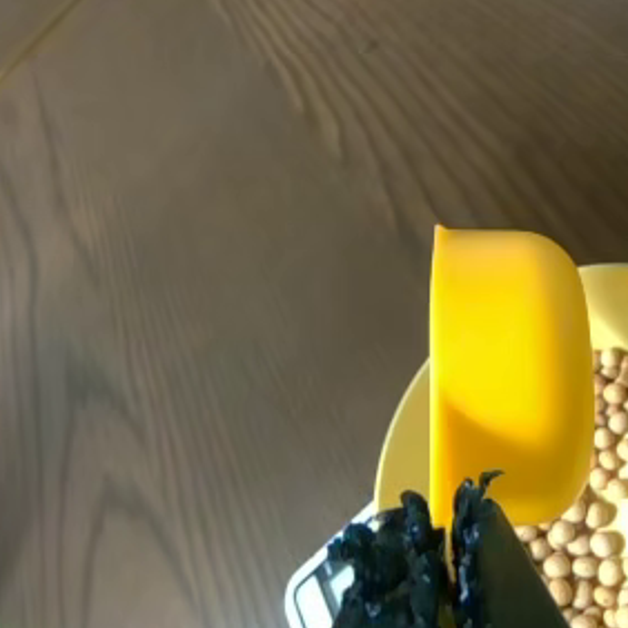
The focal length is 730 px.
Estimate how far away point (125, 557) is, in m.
0.36
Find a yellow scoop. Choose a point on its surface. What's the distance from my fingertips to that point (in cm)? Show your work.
Where the fingertips would meet: at (421, 573), depth: about 9.5 cm
Yellow scoop: at (511, 355), depth: about 12.8 cm
Forward = object depth - fingertip depth = 12.8 - 9.5 = 3.3 cm
Right of the fingertips: about 1.6 cm
Down from the fingertips: about -2.6 cm
Total distance = sqrt(forward^2 + right^2 + down^2) = sqrt(3.3^2 + 1.6^2 + (-2.6)^2) = 4.5 cm
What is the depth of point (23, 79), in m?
0.73
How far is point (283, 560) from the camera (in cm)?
31.5
